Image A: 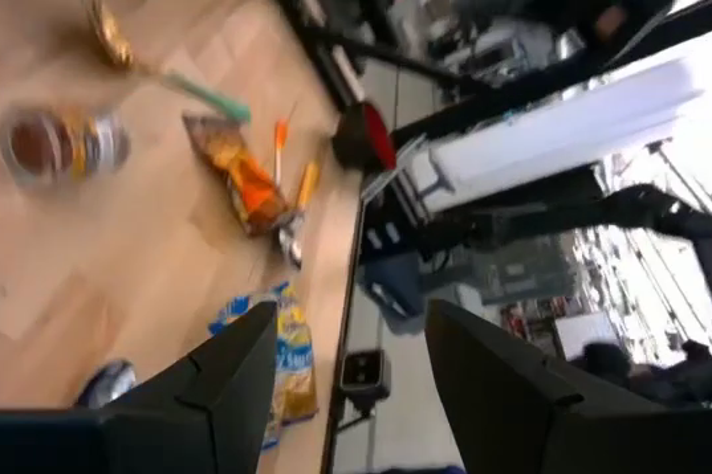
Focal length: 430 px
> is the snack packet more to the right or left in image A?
Left.
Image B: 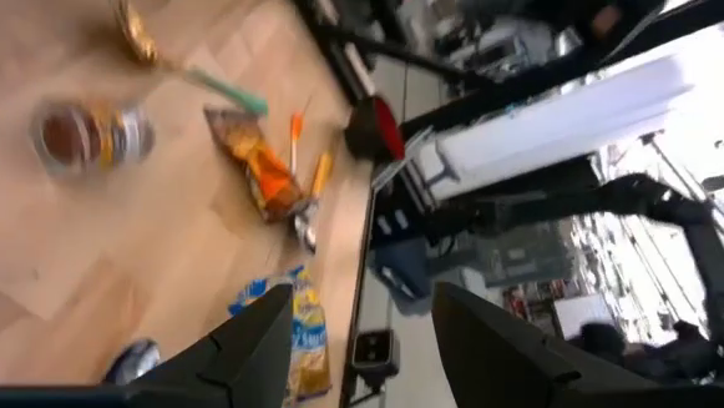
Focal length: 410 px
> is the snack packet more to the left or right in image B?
Left.
